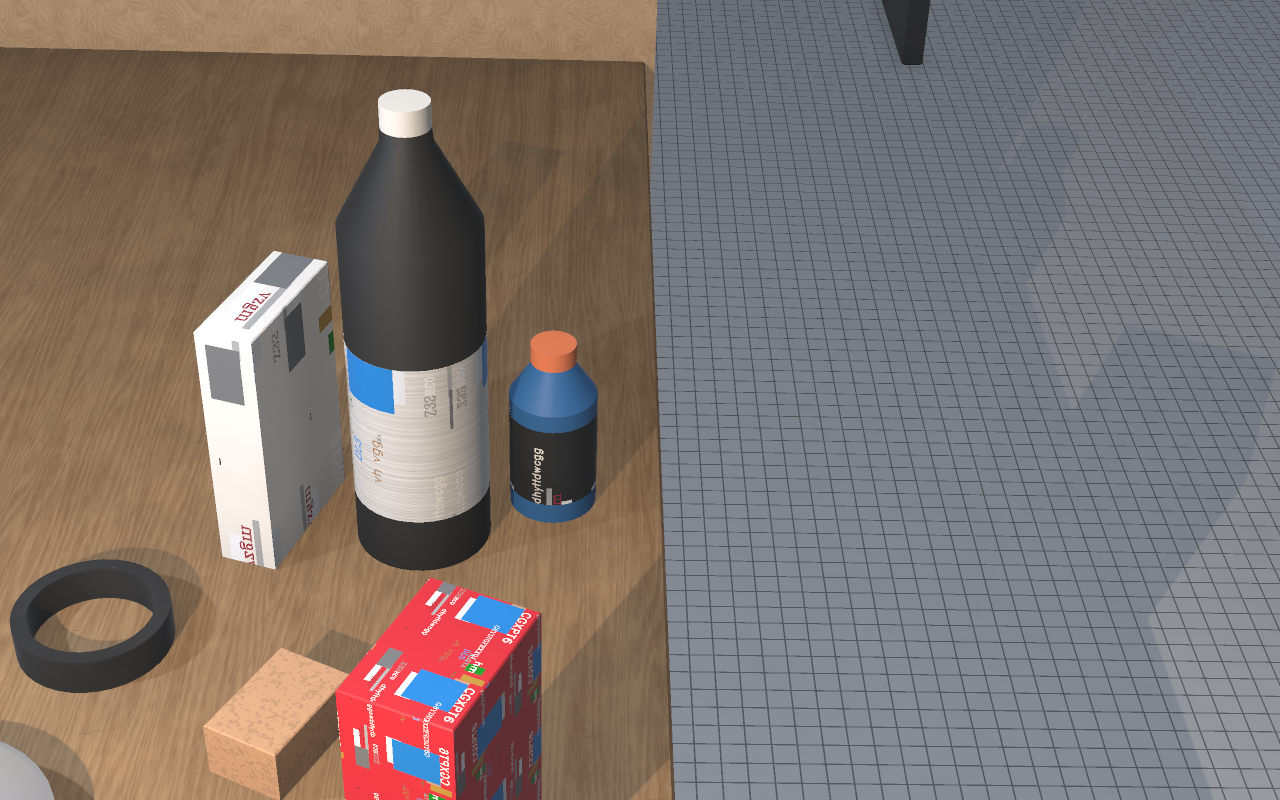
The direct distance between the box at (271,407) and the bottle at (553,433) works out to 7.2 in.
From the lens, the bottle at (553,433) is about 46.3 in away.
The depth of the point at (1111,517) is 88.7 in.
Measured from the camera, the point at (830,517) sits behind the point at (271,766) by 48.9 in.
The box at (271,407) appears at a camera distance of 43.9 in.
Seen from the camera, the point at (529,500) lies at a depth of 47.7 in.
